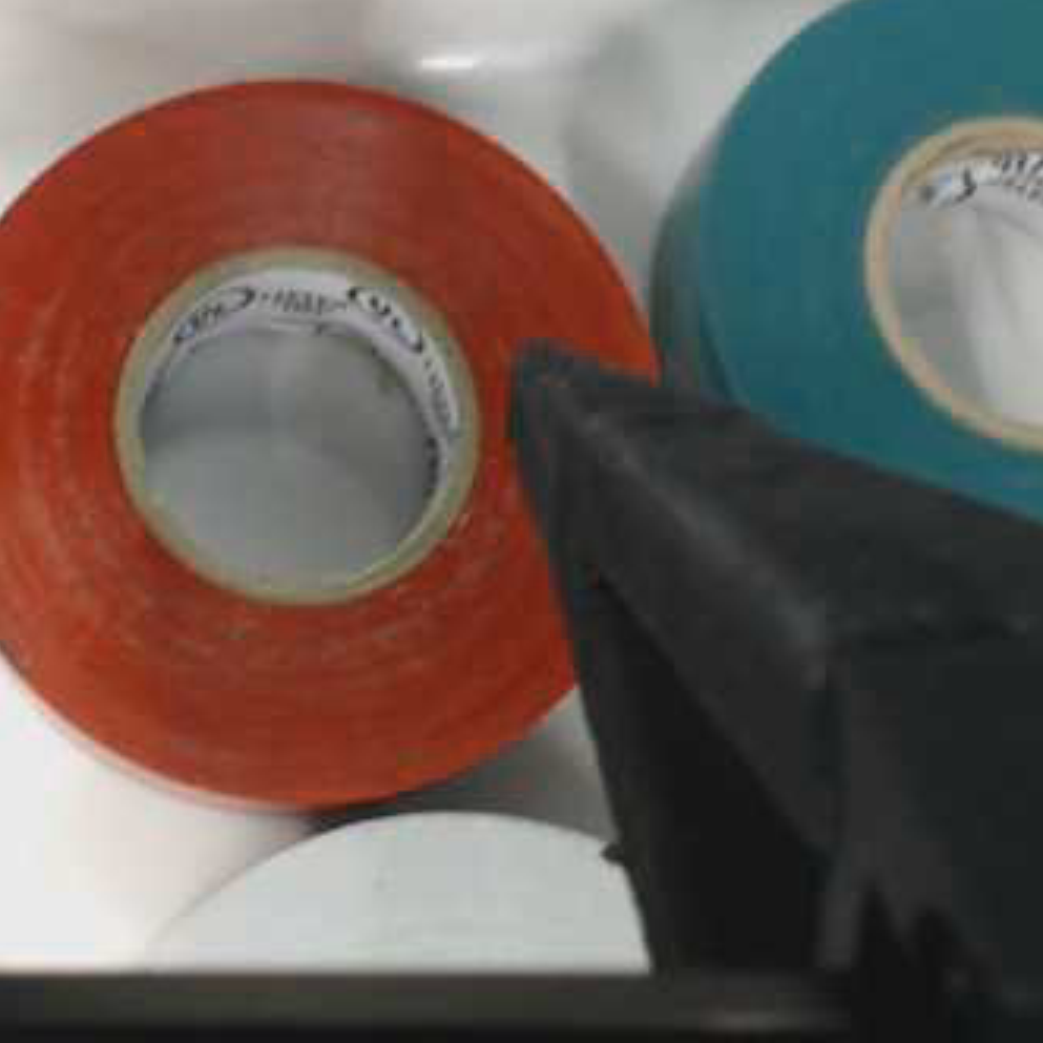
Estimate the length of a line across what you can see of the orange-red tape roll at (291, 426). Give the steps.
Physical size ≈ 7.2 cm
Opposite edges: (183, 782), (366, 91)
Size in pixels = √((366 - 183)² + (782 - 91)²) = 715 px
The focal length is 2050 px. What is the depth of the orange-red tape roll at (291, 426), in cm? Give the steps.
Distance = focal length × physical size / size in pixels = 2050 × 7.2 / 715 = 20.6 cm
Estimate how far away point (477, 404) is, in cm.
20.1
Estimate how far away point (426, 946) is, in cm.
18.7
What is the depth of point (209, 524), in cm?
21.6
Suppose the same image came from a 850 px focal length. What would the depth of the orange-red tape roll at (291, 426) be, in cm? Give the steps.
Distance = focal length × physical size / size in pixels = 850 × 7.2 / 715 = 8.6 cm
